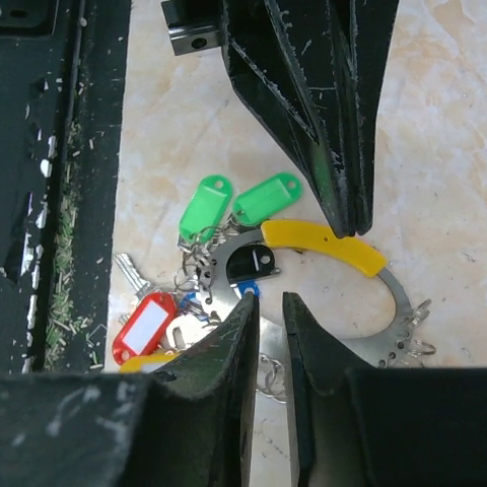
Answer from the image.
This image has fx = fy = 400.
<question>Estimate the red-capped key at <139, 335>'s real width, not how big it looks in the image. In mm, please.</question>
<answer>21 mm</answer>
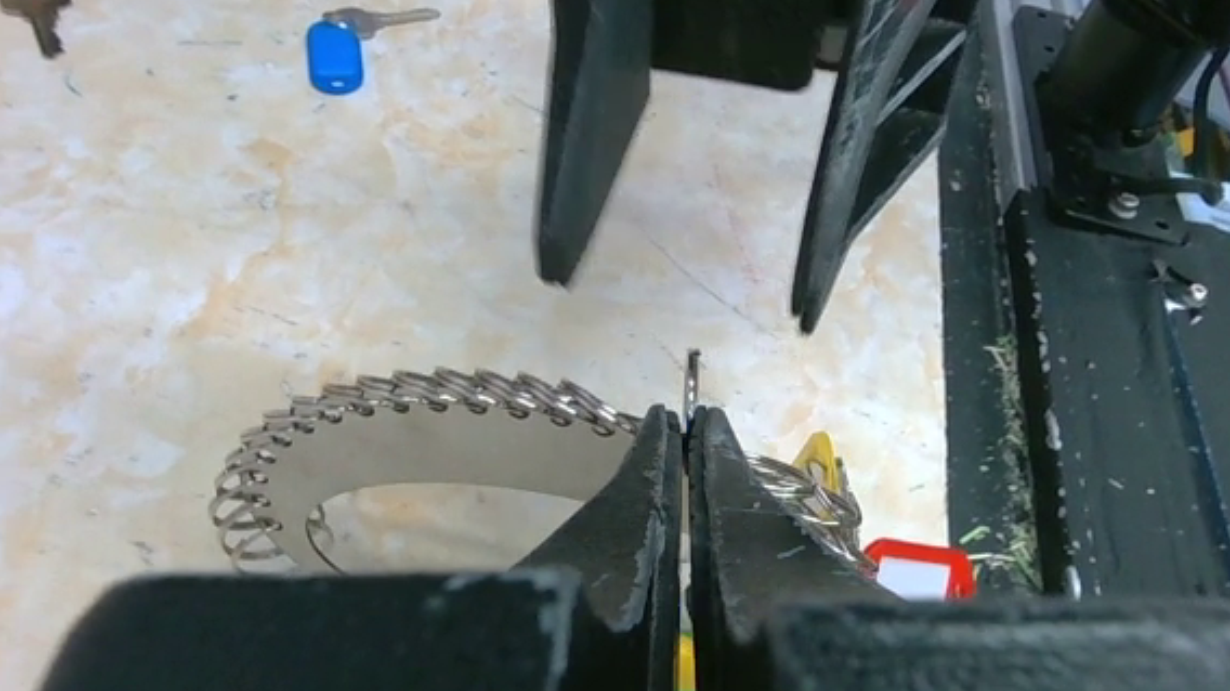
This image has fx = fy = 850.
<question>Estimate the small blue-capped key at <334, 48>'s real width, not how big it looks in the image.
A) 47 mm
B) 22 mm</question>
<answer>B)</answer>
